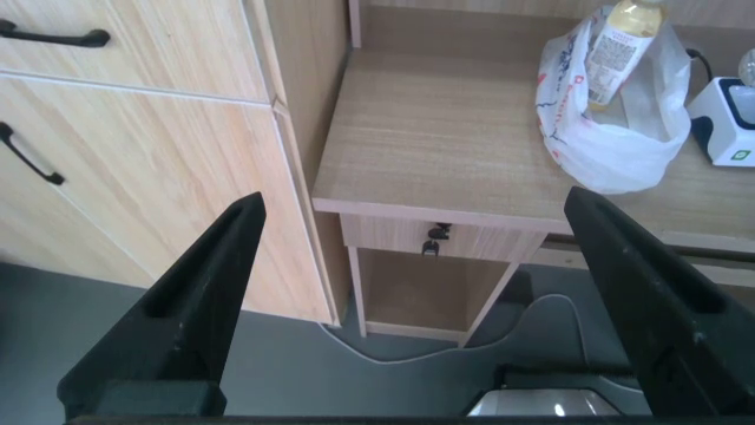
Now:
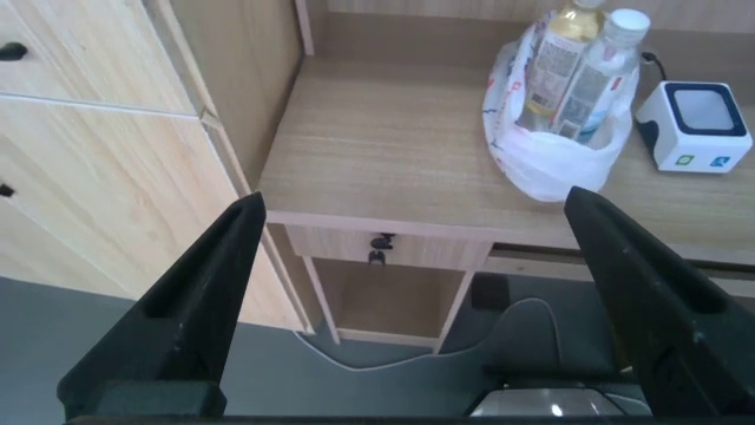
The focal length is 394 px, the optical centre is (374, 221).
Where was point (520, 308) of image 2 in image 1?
[543, 304]
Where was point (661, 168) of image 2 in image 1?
[716, 163]
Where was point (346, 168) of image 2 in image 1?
[403, 159]
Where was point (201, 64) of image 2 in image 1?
[278, 52]
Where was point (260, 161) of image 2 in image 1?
[316, 151]
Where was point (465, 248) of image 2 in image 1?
[518, 239]
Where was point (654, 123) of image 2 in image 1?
[706, 118]
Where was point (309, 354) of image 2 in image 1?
[335, 347]
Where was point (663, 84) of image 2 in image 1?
[717, 80]
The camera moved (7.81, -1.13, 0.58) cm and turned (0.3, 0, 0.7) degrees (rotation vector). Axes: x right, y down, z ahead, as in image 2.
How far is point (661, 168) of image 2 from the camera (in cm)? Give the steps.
Same point in image 1: (716, 163)
Lens distortion: small
Without the rotation = (716, 163) rotated by (-0.3, 0, -0.7) degrees = (715, 161)
Parallax in x = 715 - 661 = 54 px
Pixels from centre = 715 - 374 = 341 px
Depth = (focal length · move right - pixels from centre · move ahead) / parallax = (394 · 7.81 - 341 · 0.58) / 54 = (3077.14 - 197.78) / 54 = 2879.36 / 54 = 53.3 cm
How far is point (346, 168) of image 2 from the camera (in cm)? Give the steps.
Same point in image 1: (403, 159)
Lens distortion: small
Without the rotation = (403, 159) rotated by (-0.3, 0, -0.7) degrees = (402, 161)
Parallax in x = 402 - 346 = 56 px
Pixels from centre = 402 - 374 = 28 px
Depth = (focal length · move right - pixels from centre · move ahead) / parallax = (394 · 7.81 - 28 · 0.58) / 56 = (3077.14 - 16.24) / 56 = 3060.9 / 56 = 54.7 cm
